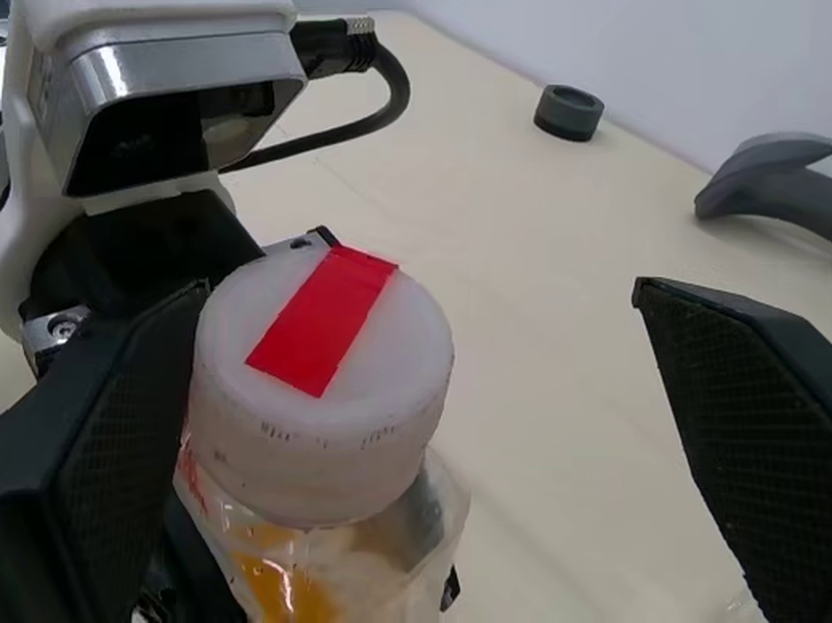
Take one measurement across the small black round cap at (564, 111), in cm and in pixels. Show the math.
Actual size ≈ 6.3 cm
Edge pixels: (541, 102), (597, 125)
Size in pixels = √((597 - 541)² + (125 - 102)²) = 61 px
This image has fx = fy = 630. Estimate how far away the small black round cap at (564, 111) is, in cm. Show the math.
Depth = focal length · actual size / size in pixels = 630 · 6.3 / 61 = 65.1 cm
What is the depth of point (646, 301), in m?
0.101
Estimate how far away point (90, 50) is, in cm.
9.6
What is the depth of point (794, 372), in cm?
6.9
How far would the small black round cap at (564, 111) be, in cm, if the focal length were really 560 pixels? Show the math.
Depth = focal length · actual size / size in pixels = 560 · 6.3 / 61 = 57.8 cm
